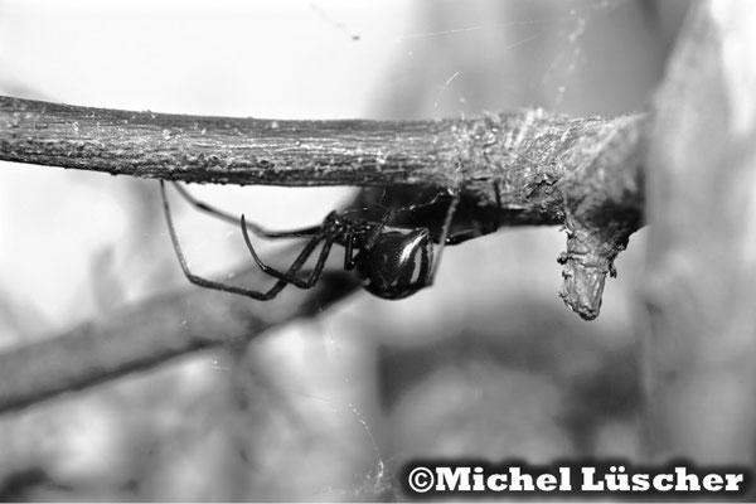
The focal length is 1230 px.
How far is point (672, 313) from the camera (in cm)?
7.0
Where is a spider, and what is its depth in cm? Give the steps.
Pixel: (359, 241)
Edges: (173, 243), (493, 231)
Span in pixels = sqrt((493 - 173)^2 + (243 - 231)^2) = 320 px
Actual span: about 3.1 cm
Depth = focal length * actual span / span in pixels = 1230 * 3.1 / 320 = 11.9 cm
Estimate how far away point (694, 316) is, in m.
0.070
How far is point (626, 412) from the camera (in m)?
0.164
